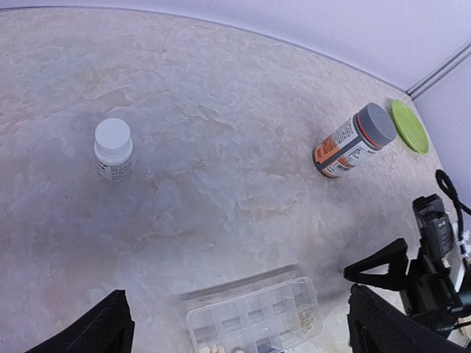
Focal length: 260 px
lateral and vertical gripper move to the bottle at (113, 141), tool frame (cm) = left 9.3, then up 3.2
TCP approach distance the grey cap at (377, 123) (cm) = 19.0
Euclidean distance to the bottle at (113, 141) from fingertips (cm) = 14.9
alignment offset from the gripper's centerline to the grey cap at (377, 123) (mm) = right 154, then up 29
